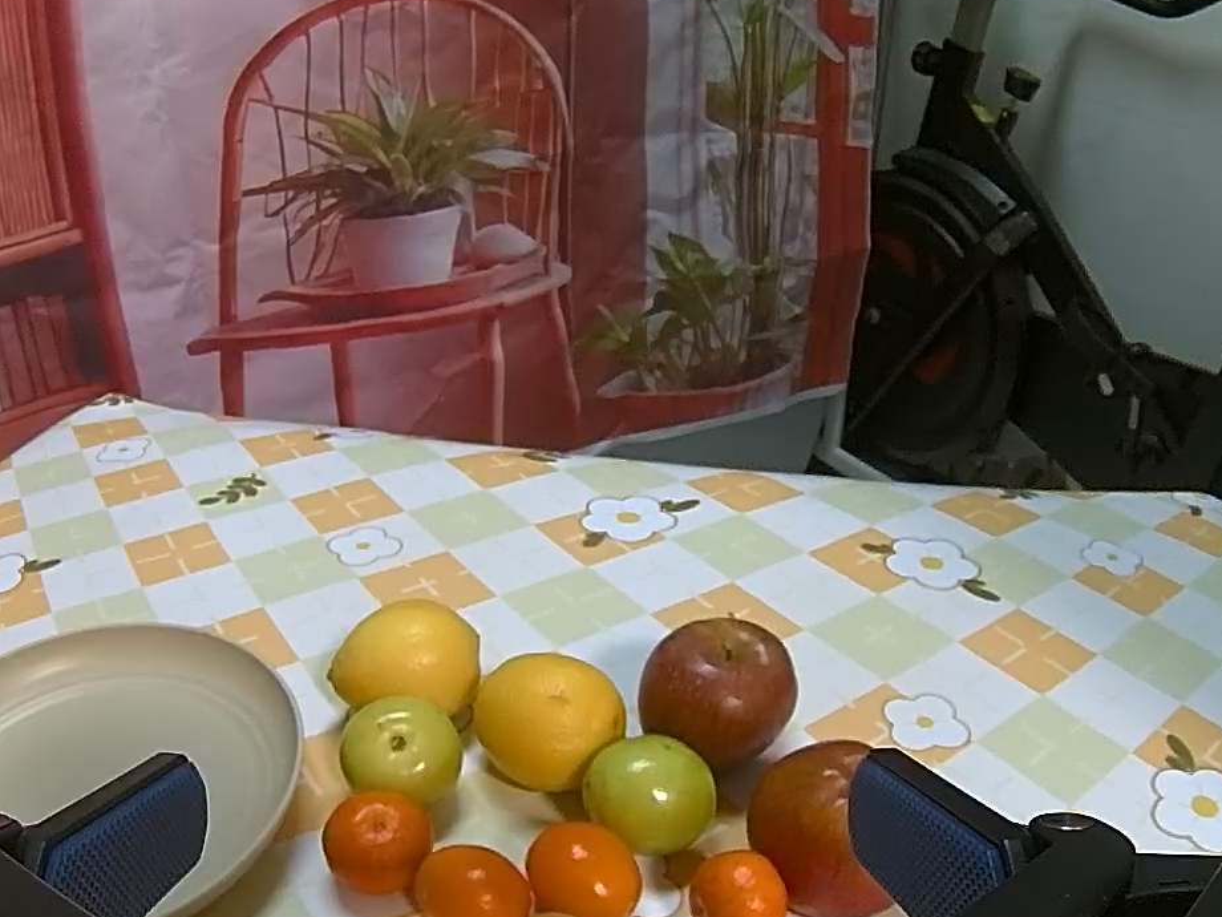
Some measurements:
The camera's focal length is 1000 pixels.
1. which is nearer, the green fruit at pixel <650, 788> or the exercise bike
The green fruit
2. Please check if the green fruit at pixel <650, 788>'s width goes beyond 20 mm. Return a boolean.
True
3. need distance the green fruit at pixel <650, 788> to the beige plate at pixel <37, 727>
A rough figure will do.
283 mm
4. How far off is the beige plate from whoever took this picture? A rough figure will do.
420 mm
